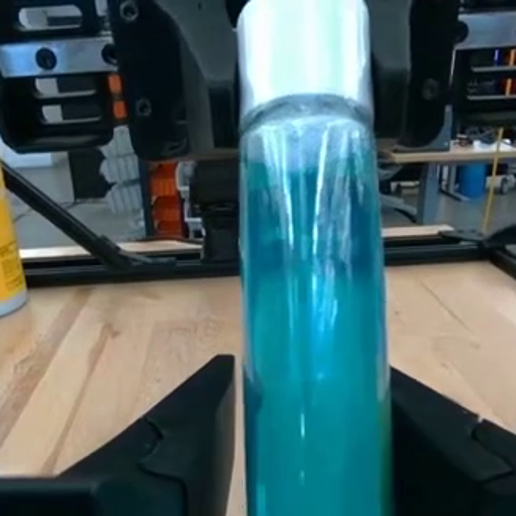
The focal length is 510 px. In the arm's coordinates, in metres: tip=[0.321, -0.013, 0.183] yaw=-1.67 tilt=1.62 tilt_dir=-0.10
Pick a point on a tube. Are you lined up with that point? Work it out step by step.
Tube: pixel (314, 300)
Going straight down, the gripper lands at: (291, 373)
Gap right in the picture ≈ 0.002 m
Gap up in the picture ≈ -0.026 m, after correcting for the viewing angle (in raw pixels, the point is above the landing spot)
Picture right, in the arm's axes = (cos(yaw), sin(yaw)) = (cos(-1.67), sin(-1.67)) = (-0.099, -0.995)
Picture up, in the arm's axes = (-sin(yaw), cos(yaw)) = (0.995, -0.099)
Move = gap right × picture right + gap up × picture up = 0.002 × (-0.099, -0.995) + (-0.026) × (0.995, -0.099) = (-0.026, 0.001) m
Target = tip + move = (0.321, -0.013) + (-0.026, 0.001) = (0.295, -0.012) m
Length of the move = √((-0.026)² + 0.001²) = 0.026 m
Lined up (within 0.02 m)? 0.026 ≥ 0.02, so no
